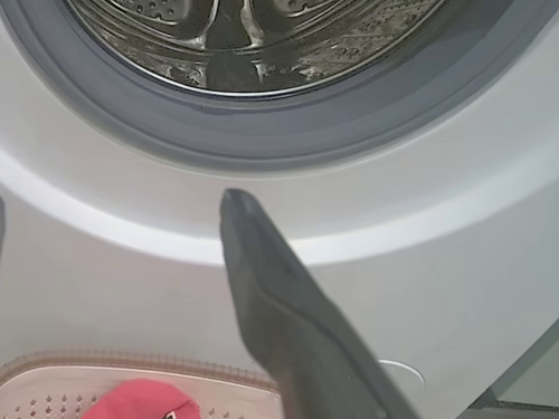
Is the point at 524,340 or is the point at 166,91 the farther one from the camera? the point at 524,340
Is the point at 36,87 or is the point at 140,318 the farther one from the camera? the point at 140,318
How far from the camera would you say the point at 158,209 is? about 41.4 centimetres
